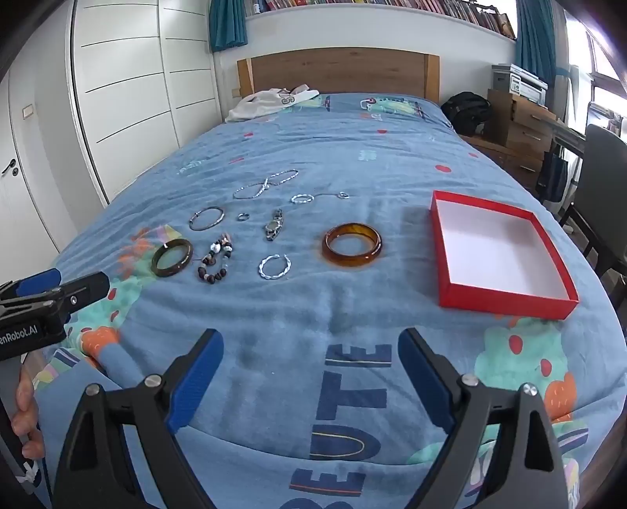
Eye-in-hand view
The z-distance from the camera to the surface at (200,86) is 1.38 m.
From the lens, the surface at (115,344) is about 0.22 m away.
The actual distance between the surface at (221,93) and the surface at (441,323) is close to 2.33 m.
The distance of the surface at (200,86) from the surface at (115,344) is about 2.00 m.
The surface at (305,403) and the surface at (240,284) are 0.16 m apart.
The distance between the lens and the surface at (221,93) is 1.65 m.
